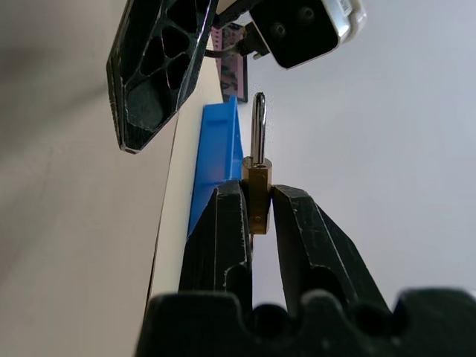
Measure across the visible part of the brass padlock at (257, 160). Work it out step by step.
Actual size ≈ 5.2 cm
Endpoints: (257, 93), (257, 234)
Apparent size = 234 − 93 = 141 px
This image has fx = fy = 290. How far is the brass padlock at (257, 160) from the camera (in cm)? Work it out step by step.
Distance from the camera = focal length × actual size ÷ apparent size = 290 × 5.2 ÷ 141 = 10.7 cm
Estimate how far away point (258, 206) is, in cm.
10.1
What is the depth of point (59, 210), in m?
0.171
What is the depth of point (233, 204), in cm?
7.8
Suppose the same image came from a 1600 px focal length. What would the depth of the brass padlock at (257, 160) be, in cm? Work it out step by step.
Distance from the camera = focal length × actual size ÷ apparent size = 1600 × 5.2 ÷ 141 = 59.0 cm
